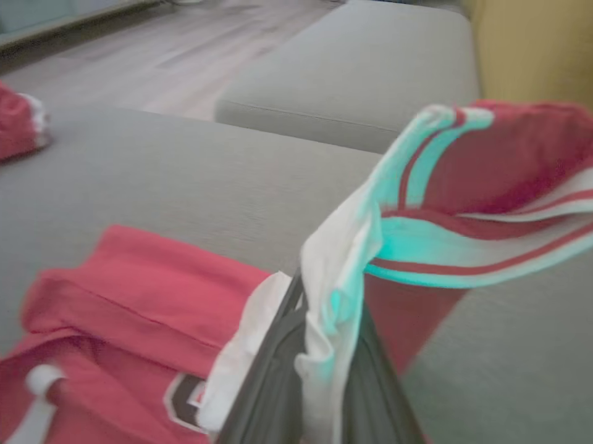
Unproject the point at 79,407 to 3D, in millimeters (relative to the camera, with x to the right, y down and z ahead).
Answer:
(-138, 117, 188)

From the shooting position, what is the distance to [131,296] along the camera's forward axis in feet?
0.738

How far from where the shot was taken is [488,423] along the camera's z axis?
0.178 meters

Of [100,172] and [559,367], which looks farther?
[100,172]

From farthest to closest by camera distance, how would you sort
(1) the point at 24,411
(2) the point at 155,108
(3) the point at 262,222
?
(2) the point at 155,108 > (3) the point at 262,222 > (1) the point at 24,411

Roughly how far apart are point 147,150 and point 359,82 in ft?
1.441

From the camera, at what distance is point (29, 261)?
293 millimetres

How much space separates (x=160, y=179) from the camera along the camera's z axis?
373 millimetres

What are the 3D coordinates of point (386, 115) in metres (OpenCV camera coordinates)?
(0.169, -0.200, 0.574)

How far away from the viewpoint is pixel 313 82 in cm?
65.1

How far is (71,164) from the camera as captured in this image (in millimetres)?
407

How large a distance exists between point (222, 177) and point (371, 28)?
0.871m

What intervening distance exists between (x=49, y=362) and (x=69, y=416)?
39 mm

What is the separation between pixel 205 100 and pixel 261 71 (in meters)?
0.875

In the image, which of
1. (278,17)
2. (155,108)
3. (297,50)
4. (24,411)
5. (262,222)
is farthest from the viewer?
(278,17)

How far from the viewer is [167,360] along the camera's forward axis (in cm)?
20.6

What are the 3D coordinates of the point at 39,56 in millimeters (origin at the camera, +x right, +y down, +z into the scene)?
(-1625, -1048, 2037)

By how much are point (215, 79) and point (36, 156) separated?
140.2cm

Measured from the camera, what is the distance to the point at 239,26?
97.87 inches

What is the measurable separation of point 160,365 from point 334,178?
26.1 cm

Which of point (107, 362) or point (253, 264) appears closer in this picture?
point (107, 362)

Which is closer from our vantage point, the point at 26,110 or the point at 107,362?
the point at 107,362

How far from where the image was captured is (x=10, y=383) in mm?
205
